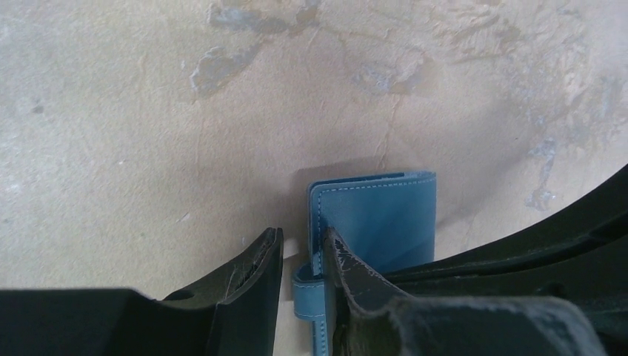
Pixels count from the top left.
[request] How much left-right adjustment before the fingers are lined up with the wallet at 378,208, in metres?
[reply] right: 0.038
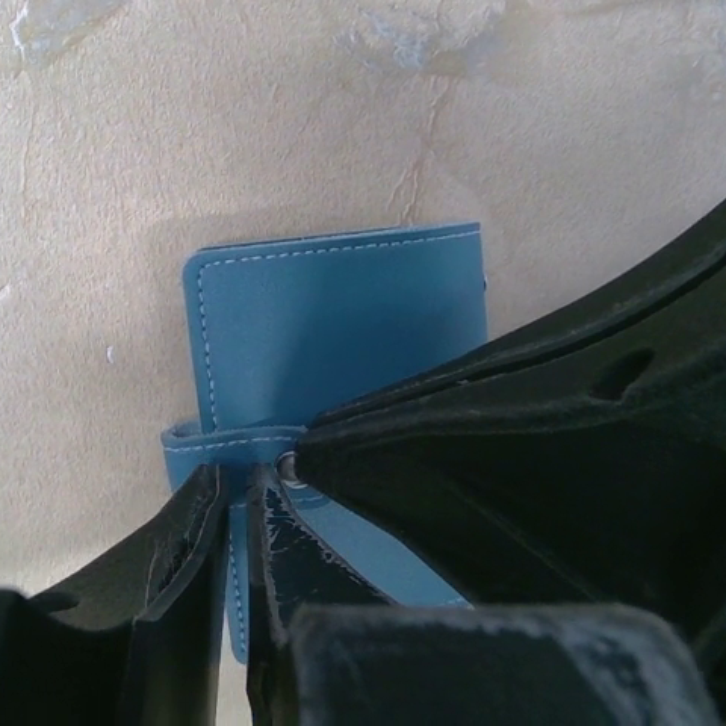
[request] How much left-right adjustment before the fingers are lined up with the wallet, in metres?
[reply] right: 0.020
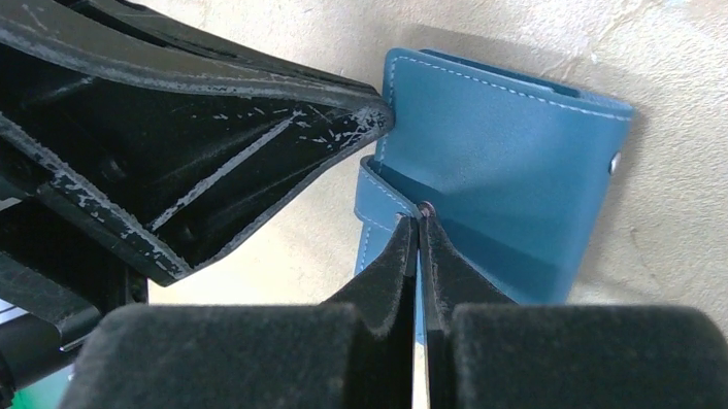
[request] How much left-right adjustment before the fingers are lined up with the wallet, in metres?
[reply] right: 0.024
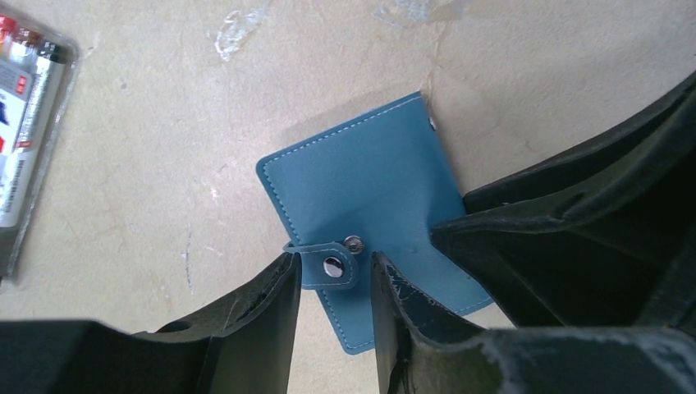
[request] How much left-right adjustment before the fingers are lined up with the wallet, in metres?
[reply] right: 0.011
